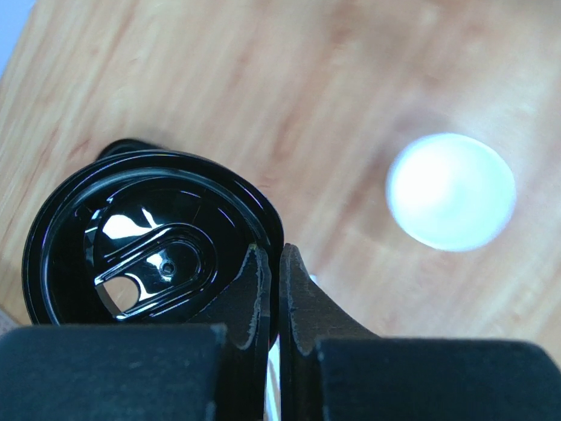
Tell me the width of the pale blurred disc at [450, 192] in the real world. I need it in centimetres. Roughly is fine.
Roughly 10 centimetres.
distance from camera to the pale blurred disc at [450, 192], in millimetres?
The depth is 304 millimetres.
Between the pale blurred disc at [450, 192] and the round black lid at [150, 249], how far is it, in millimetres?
~241 millimetres
